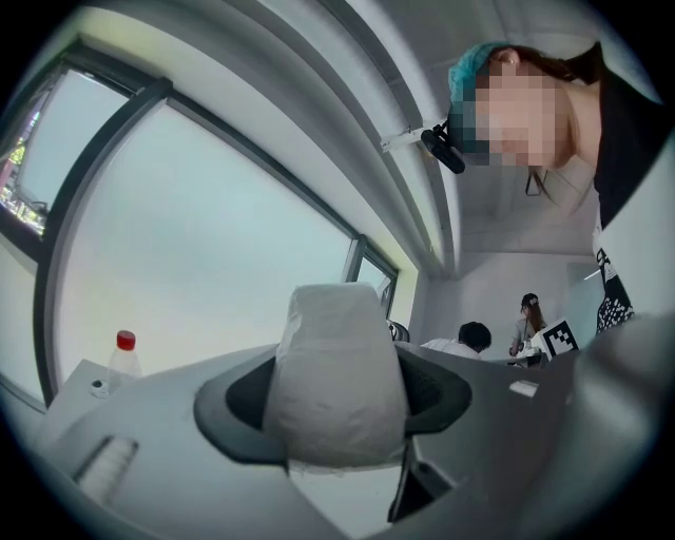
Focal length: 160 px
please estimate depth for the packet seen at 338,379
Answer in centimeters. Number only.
6.7
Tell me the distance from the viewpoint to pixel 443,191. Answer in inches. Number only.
84.7
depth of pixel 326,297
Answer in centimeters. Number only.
10.1
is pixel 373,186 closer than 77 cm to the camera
no
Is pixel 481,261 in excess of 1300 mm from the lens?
yes
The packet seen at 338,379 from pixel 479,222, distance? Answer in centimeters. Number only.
360.6
